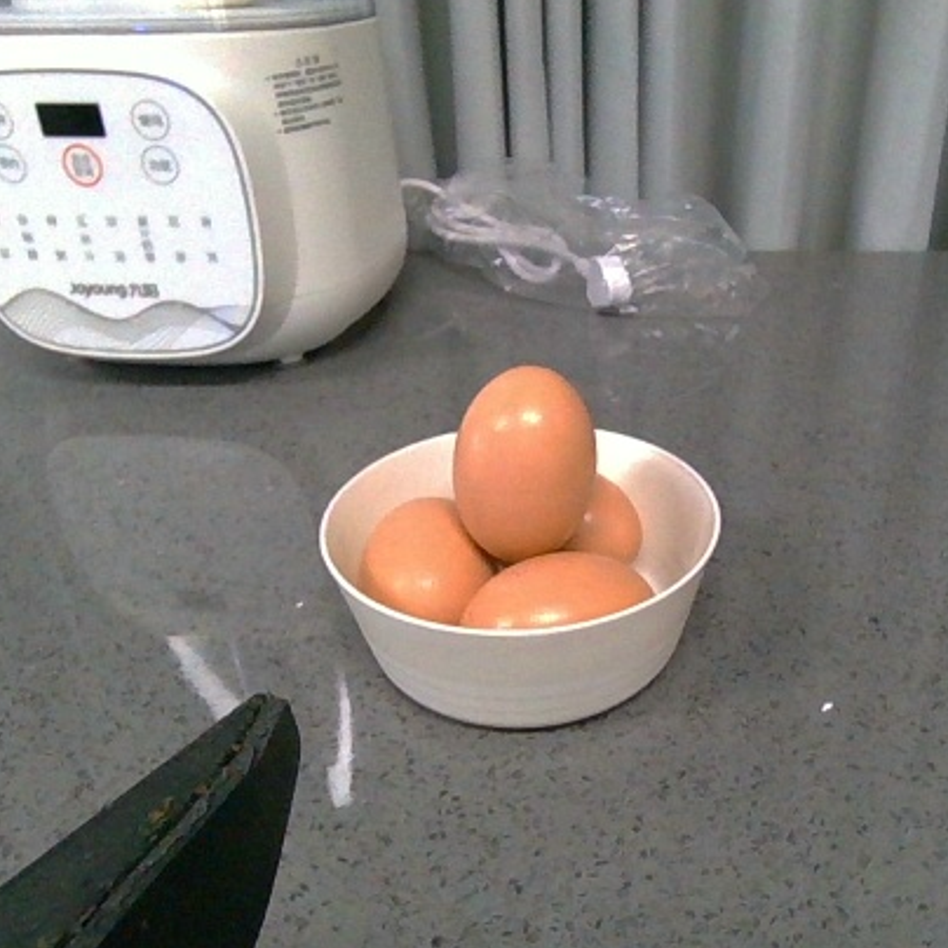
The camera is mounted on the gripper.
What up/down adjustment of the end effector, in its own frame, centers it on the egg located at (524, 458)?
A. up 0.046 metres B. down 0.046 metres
B
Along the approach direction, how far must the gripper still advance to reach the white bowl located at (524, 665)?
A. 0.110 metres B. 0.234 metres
A
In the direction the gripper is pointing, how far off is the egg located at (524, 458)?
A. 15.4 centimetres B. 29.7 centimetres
A
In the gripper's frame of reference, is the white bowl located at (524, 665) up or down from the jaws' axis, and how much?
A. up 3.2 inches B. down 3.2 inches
B
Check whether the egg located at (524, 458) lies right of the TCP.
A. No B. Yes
A
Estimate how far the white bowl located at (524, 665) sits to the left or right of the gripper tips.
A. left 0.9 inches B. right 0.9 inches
A
